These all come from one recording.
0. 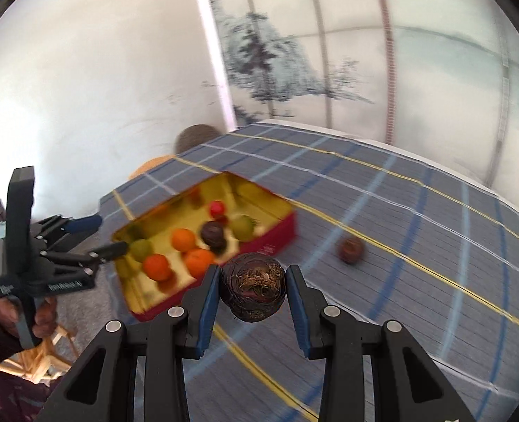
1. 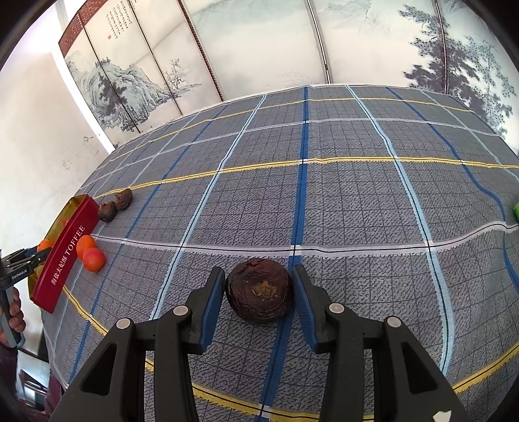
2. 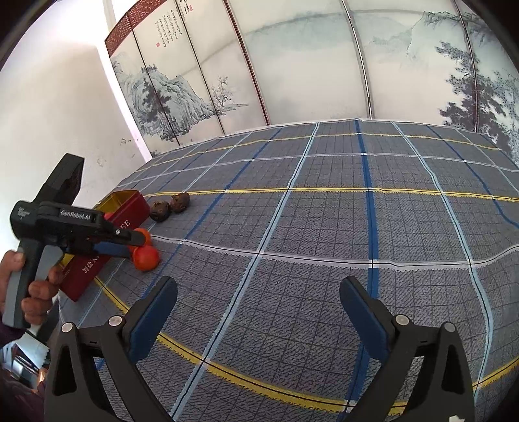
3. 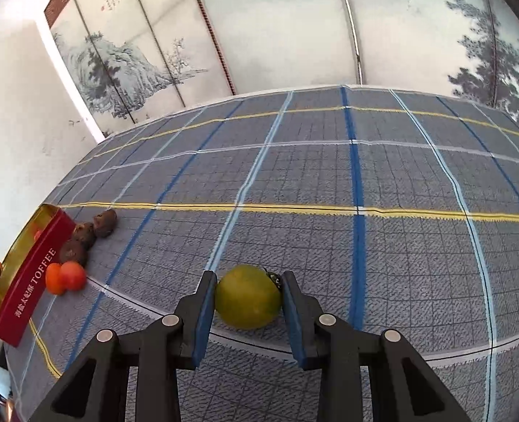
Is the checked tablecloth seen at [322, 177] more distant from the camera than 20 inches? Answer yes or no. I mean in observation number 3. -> no
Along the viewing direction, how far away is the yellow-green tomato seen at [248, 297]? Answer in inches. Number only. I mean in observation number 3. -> 3.8
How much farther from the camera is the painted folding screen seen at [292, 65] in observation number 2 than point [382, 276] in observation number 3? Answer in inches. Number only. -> 21.0
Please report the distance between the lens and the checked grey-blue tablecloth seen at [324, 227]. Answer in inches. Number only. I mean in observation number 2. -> 7.4
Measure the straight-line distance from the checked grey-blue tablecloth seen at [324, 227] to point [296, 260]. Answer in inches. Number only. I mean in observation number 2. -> 1.8
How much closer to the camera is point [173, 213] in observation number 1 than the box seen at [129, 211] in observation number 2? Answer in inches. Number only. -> 3.2
